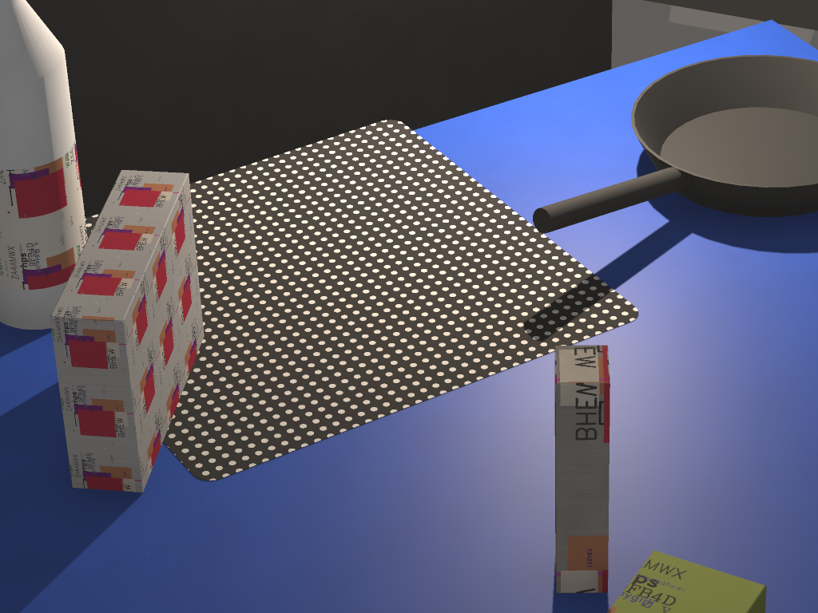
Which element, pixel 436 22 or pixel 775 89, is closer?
pixel 775 89

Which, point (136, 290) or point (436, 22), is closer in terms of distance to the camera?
point (136, 290)

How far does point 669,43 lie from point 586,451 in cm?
246.6

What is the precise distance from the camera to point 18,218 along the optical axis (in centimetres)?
211.1

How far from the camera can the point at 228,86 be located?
105.56 inches

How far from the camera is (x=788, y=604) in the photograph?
6.065ft

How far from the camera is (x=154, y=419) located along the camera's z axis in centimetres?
200.3

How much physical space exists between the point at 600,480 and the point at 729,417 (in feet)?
0.85

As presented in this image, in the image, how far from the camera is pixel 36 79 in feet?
6.72

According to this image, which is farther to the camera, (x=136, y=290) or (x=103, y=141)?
(x=103, y=141)

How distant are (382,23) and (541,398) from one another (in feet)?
2.56

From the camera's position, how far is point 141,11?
258.6 centimetres

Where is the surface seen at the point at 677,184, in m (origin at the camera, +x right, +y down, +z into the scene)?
(0.233, -0.106, 2.262)

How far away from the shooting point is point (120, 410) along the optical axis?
6.364 ft

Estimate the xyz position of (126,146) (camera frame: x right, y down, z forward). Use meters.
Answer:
(-0.288, -0.163, 2.654)

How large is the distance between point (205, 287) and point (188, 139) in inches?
19.66

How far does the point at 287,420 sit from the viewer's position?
6.736ft
